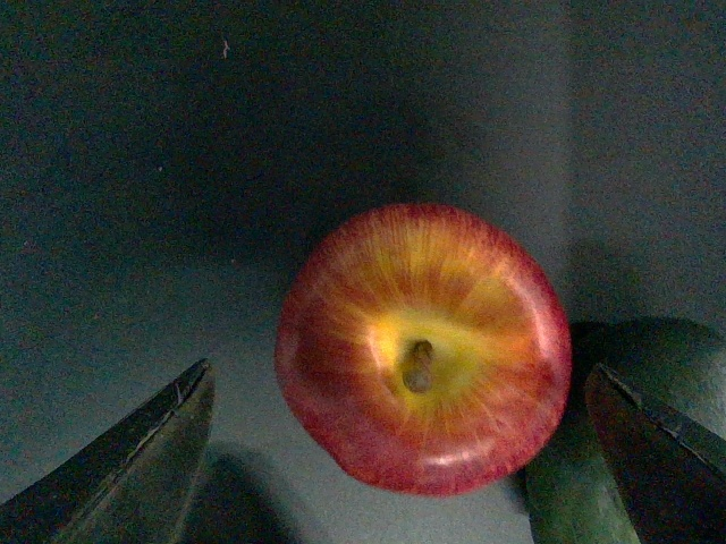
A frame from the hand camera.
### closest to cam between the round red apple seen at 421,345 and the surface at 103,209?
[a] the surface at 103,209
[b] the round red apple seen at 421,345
[b] the round red apple seen at 421,345

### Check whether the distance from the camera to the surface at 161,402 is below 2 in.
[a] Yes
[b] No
[b] No

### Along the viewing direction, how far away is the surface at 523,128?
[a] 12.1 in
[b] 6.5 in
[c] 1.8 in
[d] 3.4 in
[b] 6.5 in

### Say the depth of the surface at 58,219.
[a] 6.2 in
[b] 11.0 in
[a] 6.2 in

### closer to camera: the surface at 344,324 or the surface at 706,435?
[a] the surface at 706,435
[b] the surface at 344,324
[a] the surface at 706,435

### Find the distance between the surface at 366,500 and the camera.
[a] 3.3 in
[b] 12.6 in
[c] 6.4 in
[c] 6.4 in

